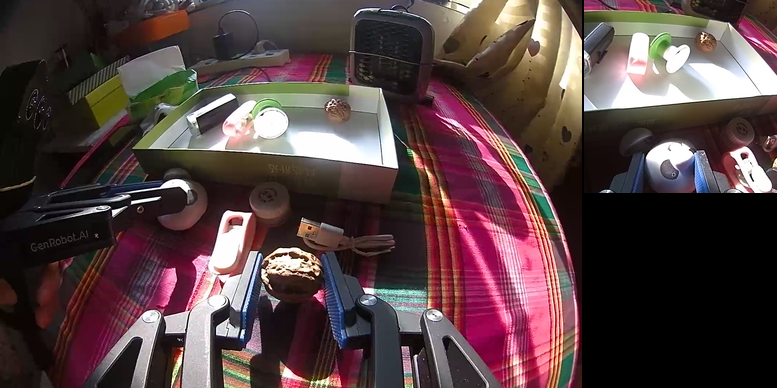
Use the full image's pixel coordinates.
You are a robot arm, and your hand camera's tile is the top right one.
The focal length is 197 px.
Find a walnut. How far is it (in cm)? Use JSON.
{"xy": [705, 40], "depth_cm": 24.2}
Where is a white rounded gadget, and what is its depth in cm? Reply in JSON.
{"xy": [669, 177], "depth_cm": 11.2}
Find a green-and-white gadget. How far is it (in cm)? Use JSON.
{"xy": [669, 49], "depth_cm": 19.4}
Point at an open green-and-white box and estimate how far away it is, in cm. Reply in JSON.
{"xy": [637, 116], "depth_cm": 13.0}
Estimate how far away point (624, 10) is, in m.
0.289
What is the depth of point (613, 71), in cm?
18.8
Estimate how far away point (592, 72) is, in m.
0.179
